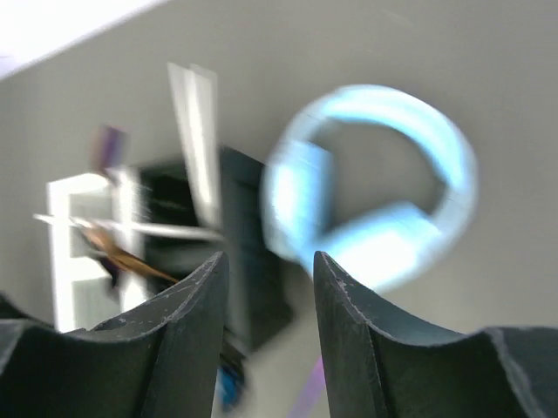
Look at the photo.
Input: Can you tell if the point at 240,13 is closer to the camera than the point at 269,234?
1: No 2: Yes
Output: 1
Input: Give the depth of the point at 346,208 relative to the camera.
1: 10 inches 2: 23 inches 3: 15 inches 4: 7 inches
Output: 3
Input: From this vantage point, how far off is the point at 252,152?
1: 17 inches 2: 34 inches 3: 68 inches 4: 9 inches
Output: 1
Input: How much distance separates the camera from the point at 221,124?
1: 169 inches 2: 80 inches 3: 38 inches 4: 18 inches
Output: 4
